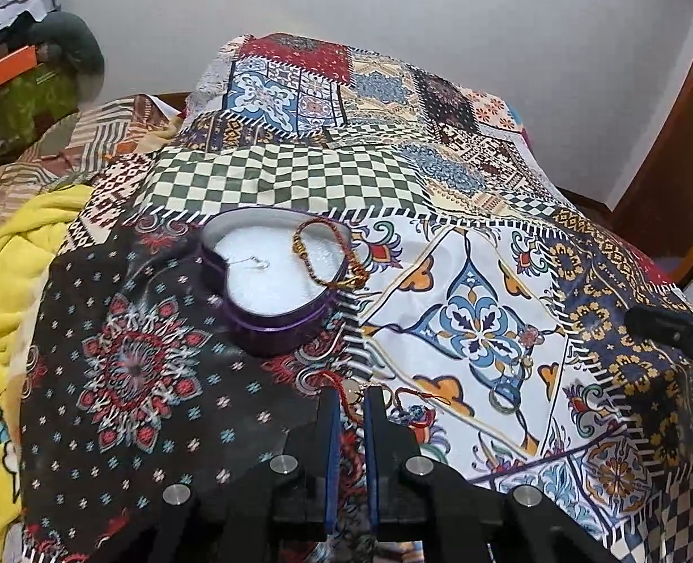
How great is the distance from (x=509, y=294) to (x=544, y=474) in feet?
0.482

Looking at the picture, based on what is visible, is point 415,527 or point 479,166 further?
point 479,166

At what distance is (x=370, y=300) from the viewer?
235 mm

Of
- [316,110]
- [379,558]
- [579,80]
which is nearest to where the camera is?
[379,558]

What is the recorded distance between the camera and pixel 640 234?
1.506 m

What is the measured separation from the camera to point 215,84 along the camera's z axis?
1.682 feet

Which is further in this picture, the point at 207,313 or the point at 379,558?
the point at 207,313

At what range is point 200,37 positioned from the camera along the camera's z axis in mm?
1089

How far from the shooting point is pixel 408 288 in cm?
24.5

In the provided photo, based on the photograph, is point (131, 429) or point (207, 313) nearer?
point (131, 429)

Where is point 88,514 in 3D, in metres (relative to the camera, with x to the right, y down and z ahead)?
(-0.146, 0.125, 0.120)

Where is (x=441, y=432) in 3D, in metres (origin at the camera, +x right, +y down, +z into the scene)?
(0.053, 0.083, 0.175)

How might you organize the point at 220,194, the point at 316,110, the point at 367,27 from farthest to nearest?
the point at 367,27 > the point at 316,110 > the point at 220,194

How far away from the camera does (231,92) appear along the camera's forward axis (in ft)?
1.565

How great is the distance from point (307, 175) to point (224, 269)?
13.9 cm

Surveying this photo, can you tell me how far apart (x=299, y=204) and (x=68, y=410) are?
232 mm

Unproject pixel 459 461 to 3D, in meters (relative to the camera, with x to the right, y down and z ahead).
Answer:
(0.061, 0.096, 0.163)

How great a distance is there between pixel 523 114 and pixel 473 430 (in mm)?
1803

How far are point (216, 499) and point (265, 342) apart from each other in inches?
4.89

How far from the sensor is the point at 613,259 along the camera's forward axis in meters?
0.285

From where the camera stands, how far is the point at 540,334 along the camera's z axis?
0.252m

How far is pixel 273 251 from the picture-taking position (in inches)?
8.81

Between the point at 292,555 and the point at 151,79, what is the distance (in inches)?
66.92
